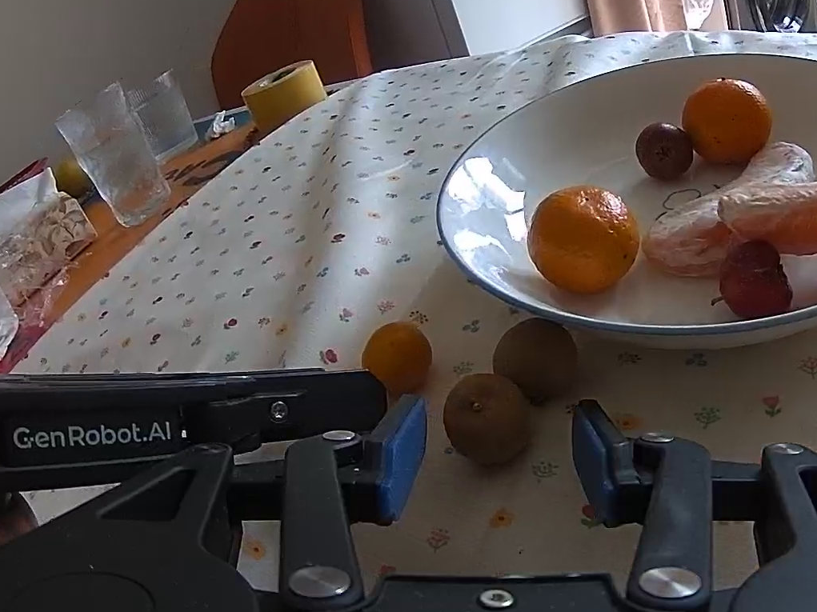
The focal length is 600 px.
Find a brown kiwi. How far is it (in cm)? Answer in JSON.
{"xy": [485, 411], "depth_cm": 17.0}
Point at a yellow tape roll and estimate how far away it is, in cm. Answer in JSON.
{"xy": [289, 90], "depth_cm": 53.5}
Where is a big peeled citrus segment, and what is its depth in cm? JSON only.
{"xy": [800, 217], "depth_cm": 17.2}
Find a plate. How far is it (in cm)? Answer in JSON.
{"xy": [569, 137], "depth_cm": 29.4}
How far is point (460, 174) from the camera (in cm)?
25.7
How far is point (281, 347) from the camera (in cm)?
25.6
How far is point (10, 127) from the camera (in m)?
0.937
